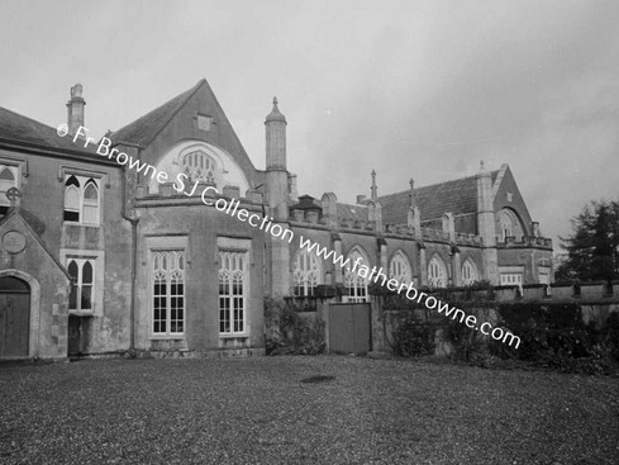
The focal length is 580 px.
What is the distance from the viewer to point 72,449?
7277 mm

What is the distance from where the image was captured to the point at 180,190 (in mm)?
21661

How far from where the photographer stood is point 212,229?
2116 cm

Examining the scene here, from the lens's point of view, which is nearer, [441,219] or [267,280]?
[267,280]

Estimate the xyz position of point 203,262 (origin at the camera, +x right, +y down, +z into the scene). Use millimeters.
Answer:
(-3828, 1094, 20724)

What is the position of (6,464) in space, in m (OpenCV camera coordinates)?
(-3.54, 2.71, 6.65)

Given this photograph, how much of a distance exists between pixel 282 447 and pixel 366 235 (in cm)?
2500

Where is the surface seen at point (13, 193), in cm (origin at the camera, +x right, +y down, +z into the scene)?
(-942, -125, 1811)

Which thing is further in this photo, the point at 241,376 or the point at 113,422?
the point at 241,376

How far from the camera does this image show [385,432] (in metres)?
8.37

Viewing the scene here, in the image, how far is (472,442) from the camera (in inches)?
313

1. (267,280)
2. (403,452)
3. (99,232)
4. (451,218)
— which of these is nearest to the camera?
(403,452)

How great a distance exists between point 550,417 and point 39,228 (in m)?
16.6

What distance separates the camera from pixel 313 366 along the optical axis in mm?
16822

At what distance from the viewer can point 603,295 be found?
17.0 m

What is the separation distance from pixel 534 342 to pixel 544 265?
26648 mm

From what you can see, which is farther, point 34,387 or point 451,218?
point 451,218

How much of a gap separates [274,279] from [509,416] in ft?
57.8

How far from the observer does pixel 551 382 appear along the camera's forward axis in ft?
44.6

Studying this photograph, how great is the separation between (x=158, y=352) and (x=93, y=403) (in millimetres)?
10109

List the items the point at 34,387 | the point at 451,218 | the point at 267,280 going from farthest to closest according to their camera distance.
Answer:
the point at 451,218
the point at 267,280
the point at 34,387

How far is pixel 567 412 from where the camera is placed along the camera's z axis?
9.92 metres

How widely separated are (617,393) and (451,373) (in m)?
4.23
